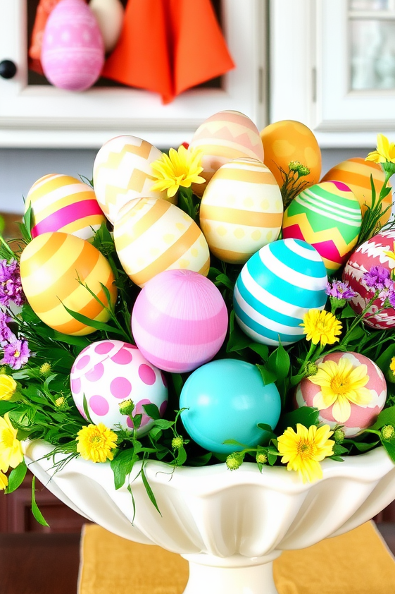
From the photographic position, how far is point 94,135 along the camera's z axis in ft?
6.51

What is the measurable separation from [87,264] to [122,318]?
6cm

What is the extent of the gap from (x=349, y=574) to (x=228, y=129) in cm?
45

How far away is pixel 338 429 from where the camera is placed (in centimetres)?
60

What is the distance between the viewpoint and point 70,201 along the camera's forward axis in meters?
0.70

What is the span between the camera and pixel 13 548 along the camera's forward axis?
96 centimetres

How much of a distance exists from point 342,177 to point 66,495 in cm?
32

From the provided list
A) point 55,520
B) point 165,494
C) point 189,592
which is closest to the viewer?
point 165,494

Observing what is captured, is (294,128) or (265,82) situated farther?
(265,82)

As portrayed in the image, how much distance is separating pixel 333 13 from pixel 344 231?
146 cm

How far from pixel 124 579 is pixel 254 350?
335mm

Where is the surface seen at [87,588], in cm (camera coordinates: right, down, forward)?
(-10, 27, 85)

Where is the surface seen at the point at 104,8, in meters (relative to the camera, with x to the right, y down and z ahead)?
(-0.20, -0.62, 1.94)

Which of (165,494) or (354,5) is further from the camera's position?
(354,5)

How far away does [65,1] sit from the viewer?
1.87m

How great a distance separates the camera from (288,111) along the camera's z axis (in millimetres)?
2007

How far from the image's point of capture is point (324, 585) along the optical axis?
2.78 ft

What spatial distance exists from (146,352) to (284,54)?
1.51 m

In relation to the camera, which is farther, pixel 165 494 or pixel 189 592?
pixel 189 592

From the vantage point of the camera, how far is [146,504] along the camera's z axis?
23.8 inches

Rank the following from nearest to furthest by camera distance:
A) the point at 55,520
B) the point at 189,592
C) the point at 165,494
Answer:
1. the point at 165,494
2. the point at 189,592
3. the point at 55,520

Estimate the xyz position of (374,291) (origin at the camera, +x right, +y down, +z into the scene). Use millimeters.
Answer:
(123, -4, 627)

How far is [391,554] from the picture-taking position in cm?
92
